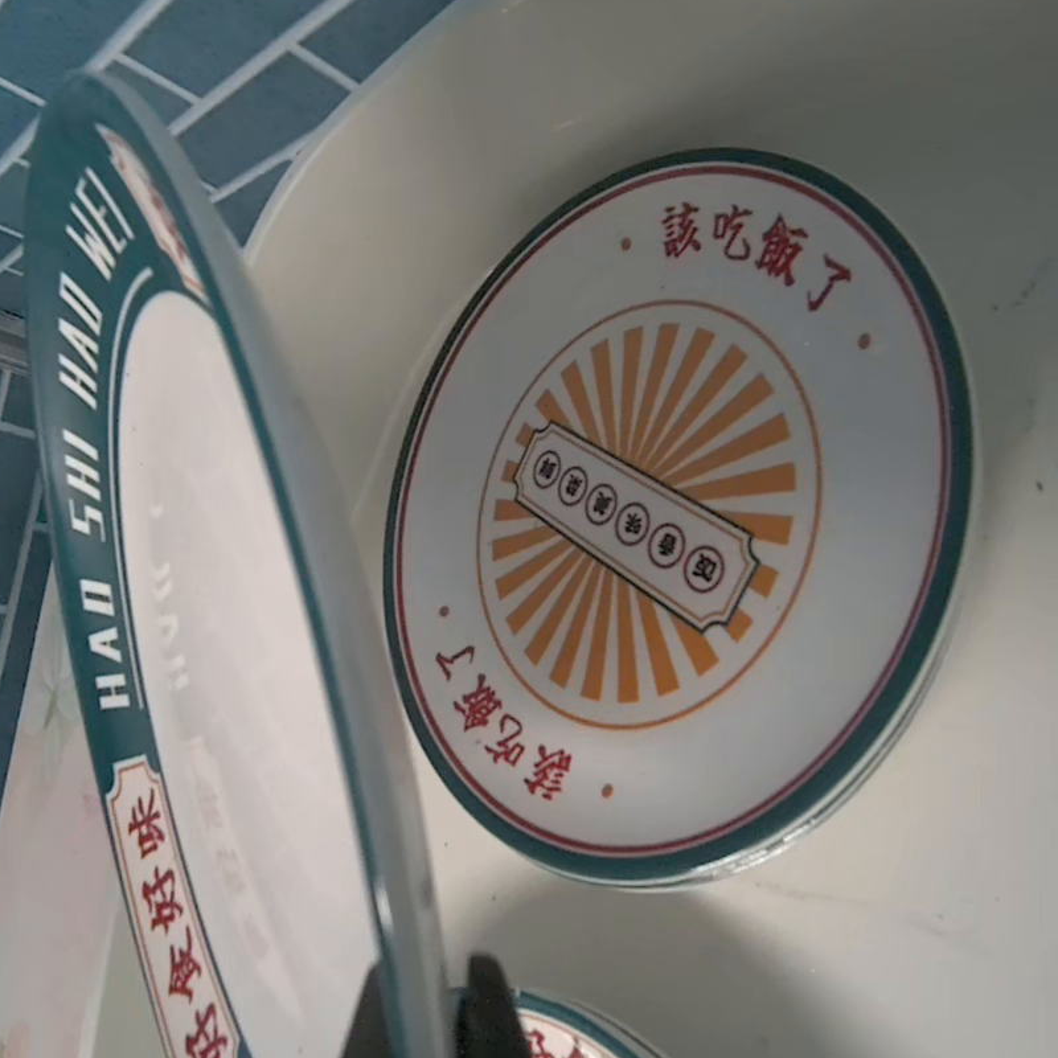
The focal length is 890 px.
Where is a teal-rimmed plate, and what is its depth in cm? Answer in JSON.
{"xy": [232, 558], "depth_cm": 15.6}
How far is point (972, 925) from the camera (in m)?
0.18
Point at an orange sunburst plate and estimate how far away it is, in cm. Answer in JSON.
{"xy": [671, 515], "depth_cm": 23.5}
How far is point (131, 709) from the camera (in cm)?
19.8
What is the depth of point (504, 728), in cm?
26.0
